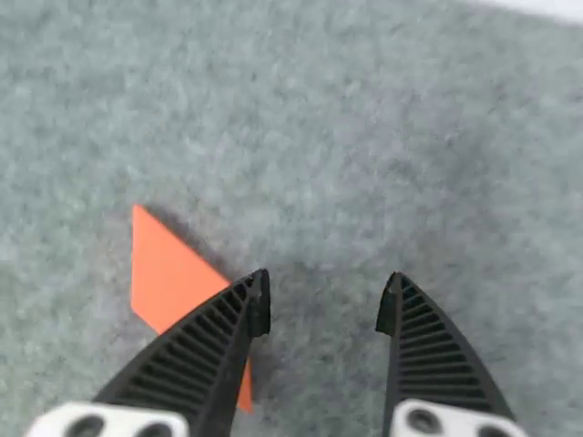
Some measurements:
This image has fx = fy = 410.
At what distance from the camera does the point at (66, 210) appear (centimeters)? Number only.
14.4
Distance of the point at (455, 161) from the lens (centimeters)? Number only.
16.5
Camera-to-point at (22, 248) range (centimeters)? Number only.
13.9
